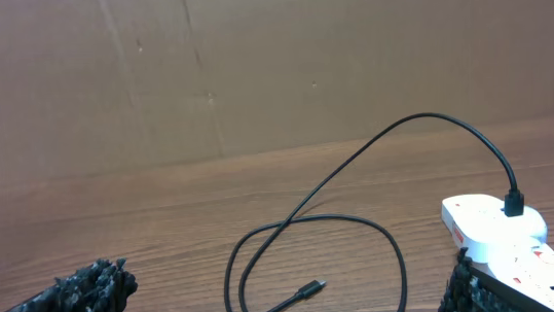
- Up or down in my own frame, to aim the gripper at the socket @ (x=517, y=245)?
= down
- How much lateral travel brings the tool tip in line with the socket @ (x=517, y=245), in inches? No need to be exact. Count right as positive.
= 8
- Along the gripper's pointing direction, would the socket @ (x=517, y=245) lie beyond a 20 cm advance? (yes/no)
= No.
